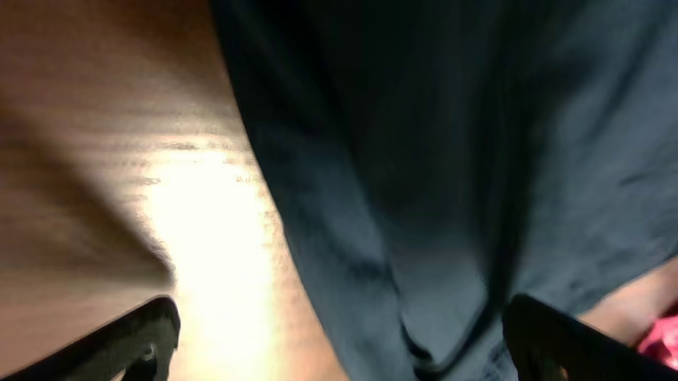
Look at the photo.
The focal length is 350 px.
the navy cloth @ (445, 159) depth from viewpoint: 0.115 m
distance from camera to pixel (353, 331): 0.145 m
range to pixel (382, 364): 0.166 m
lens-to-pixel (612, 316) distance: 0.327 m
